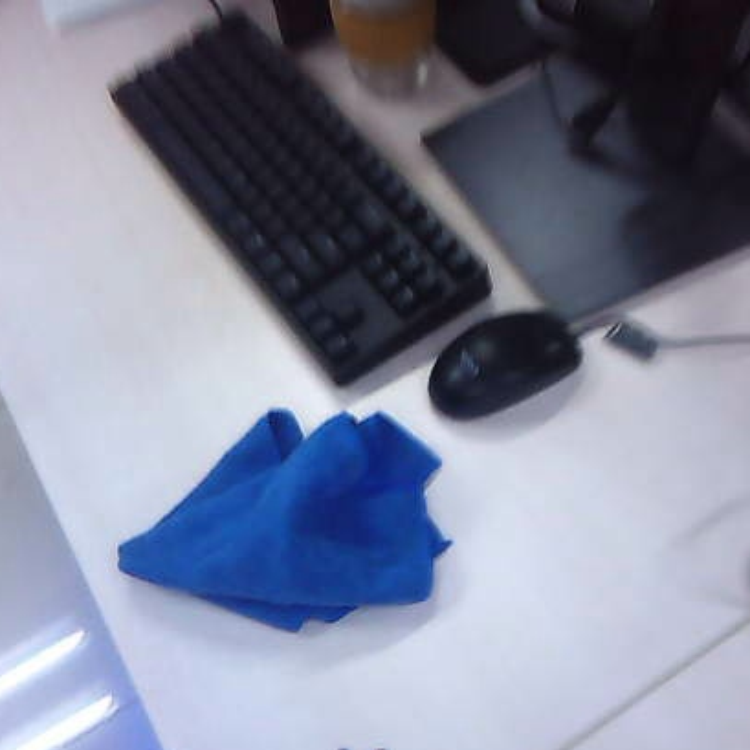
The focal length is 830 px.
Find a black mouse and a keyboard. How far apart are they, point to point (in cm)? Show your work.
Black mouse: at (507, 360), depth ≈ 55.9 cm
Keyboard: at (299, 195), depth ≈ 63.3 cm
Offset across the image ≈ 20.0 cm
Depth offset = 63.3 − 55.9 = 7.4 cm
Straight-line distance = √(offset across the image² + depth offset²) = √(20.0² + 7.4²) = 21.3 cm
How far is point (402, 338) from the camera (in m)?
0.59
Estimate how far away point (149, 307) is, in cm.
63.4
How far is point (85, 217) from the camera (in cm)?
68.0
